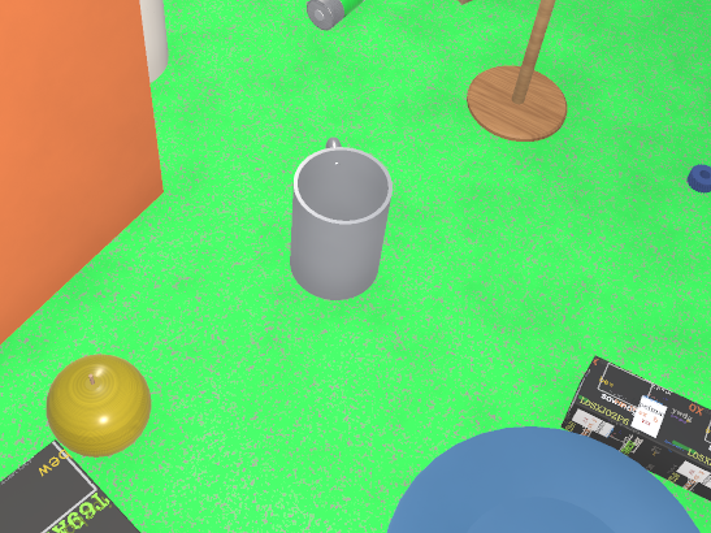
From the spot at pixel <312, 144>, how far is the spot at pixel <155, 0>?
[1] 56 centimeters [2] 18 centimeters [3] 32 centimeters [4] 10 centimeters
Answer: 2
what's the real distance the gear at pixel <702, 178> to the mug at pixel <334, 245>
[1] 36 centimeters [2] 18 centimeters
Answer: 1
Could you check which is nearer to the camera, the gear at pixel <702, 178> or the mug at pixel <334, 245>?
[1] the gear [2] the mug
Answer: 2
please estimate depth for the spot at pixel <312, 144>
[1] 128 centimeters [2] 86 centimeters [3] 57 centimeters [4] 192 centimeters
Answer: 2
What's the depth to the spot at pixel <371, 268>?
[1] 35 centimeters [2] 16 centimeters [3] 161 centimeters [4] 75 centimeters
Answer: 4
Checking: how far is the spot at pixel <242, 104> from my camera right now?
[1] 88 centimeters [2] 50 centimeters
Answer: 1
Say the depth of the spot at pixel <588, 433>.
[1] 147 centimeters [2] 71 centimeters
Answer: 2
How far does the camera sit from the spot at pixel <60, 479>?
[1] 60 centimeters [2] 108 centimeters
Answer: 1
